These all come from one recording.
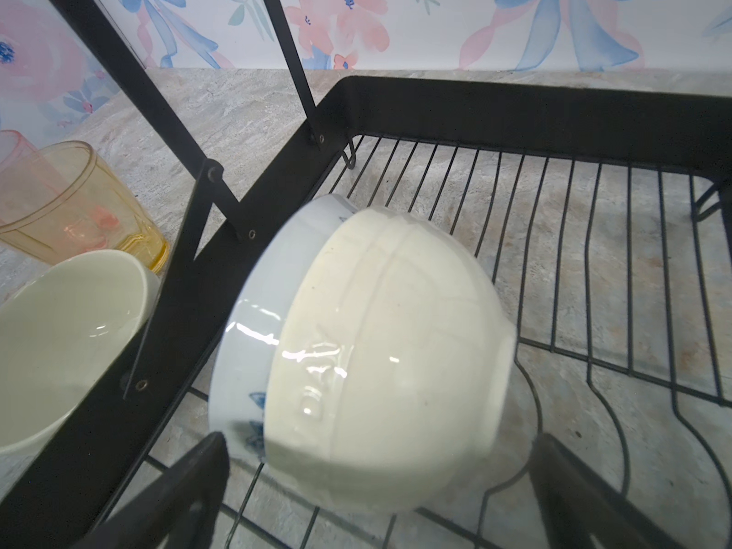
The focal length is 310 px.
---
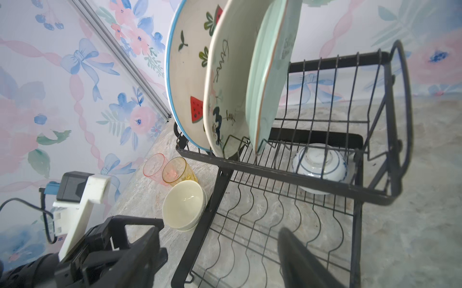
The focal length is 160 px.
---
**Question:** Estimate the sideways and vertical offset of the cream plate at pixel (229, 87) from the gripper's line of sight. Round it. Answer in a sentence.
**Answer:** The lateral and vertical move bringing the gripper in line with the cream plate at pixel (229, 87) is 1 inch right and 2 inches up.

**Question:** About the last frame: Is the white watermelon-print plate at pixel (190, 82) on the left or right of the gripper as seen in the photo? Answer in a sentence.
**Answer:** Compared with the jaws, the white watermelon-print plate at pixel (190, 82) is off to the left.

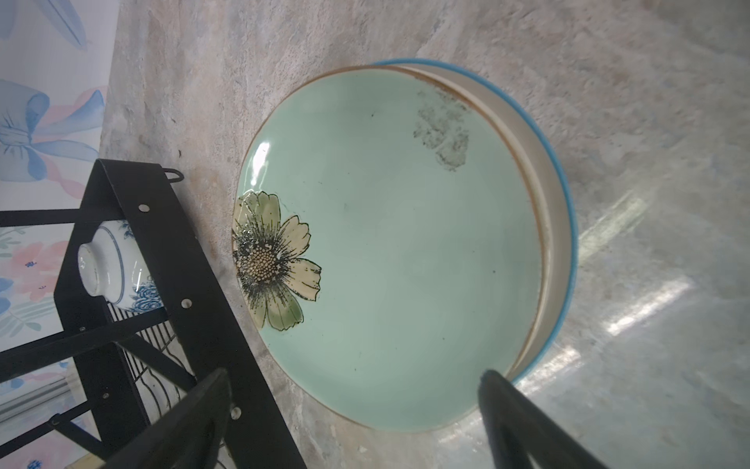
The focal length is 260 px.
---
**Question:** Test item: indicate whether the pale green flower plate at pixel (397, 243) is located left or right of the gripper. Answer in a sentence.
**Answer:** From the hand's current position, the pale green flower plate at pixel (397, 243) is to the right.

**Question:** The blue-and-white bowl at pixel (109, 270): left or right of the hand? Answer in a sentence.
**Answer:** In this image, the blue-and-white bowl at pixel (109, 270) sits on the gripper's left.

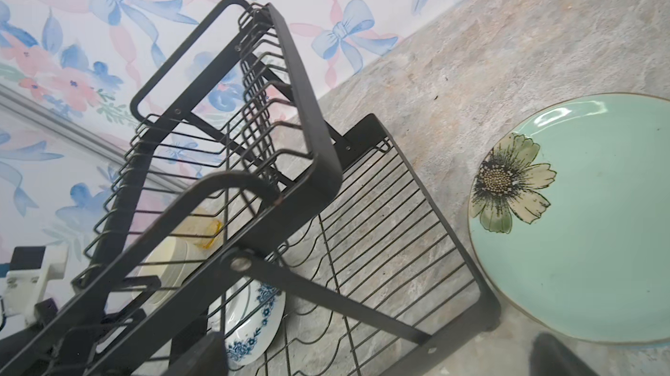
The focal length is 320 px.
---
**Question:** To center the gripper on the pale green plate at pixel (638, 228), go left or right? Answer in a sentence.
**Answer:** To reach the pale green plate at pixel (638, 228), the hand has to go right.

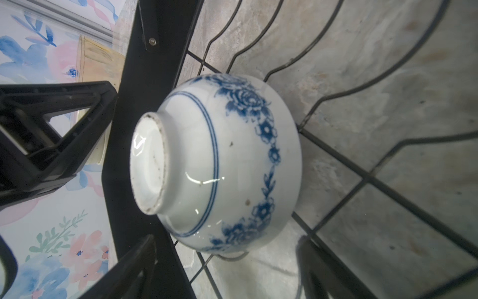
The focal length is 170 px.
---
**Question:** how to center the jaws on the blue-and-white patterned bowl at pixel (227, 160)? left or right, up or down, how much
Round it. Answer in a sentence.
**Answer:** Lining up the fingers on the blue-and-white patterned bowl at pixel (227, 160) means moving them 0 inches right and 2 inches up.

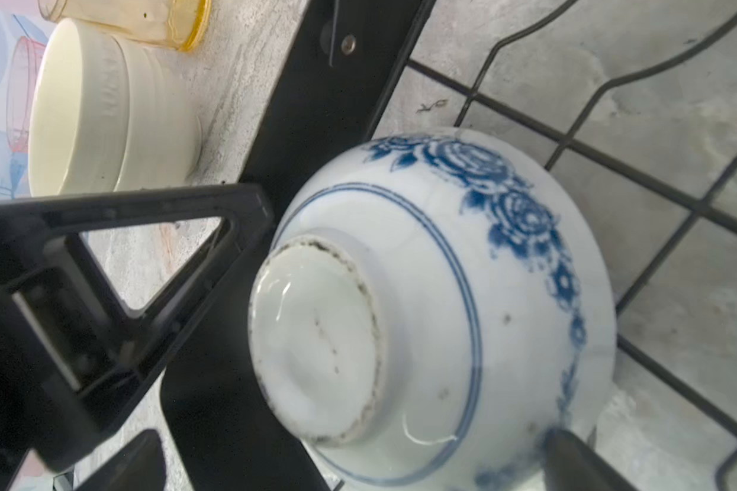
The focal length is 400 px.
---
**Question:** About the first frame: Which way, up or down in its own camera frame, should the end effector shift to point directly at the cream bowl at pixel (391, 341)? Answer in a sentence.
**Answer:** For pointing at the cream bowl at pixel (391, 341), the required shift in the wrist image is up.

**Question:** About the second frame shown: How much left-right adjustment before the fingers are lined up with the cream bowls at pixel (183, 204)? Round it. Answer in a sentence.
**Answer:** Centering the tool tip on the cream bowls at pixel (183, 204) calls for a sideways translation of 4 inches left.

